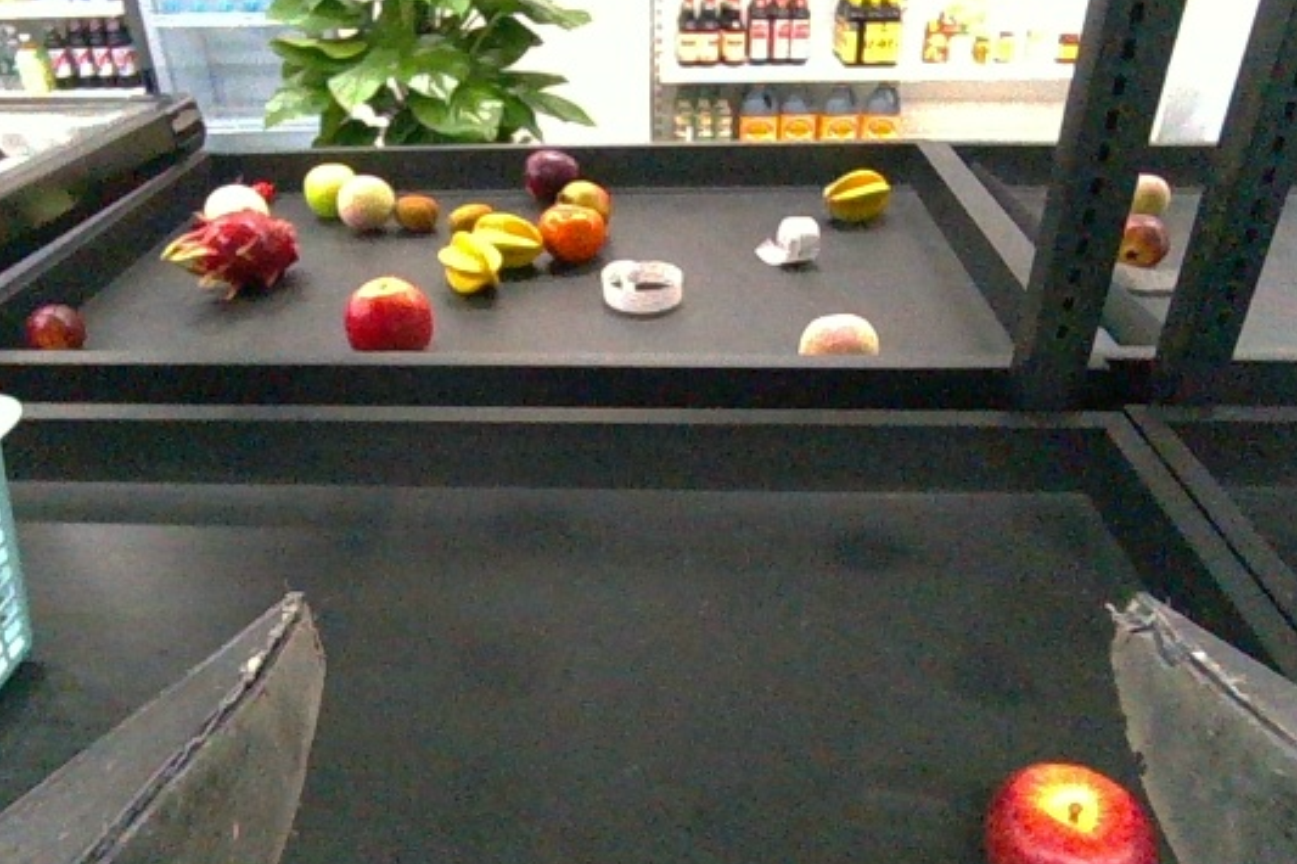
If someone blew on the red apple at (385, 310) from the side facing the middle of the photo, which way would it drift in the image, right or left?
[A] left
[B] right
[A]

If the dragon fruit at (244, 249) swapped spots with whatever lies at the centre of the frame, would the dragon fruit at (244, 249) head left or right?
[A] left
[B] right
[B]

If the goal is to get the red apple nearer the photo's vertical midline, should I tap its right or left side?
[A] left
[B] right
[A]

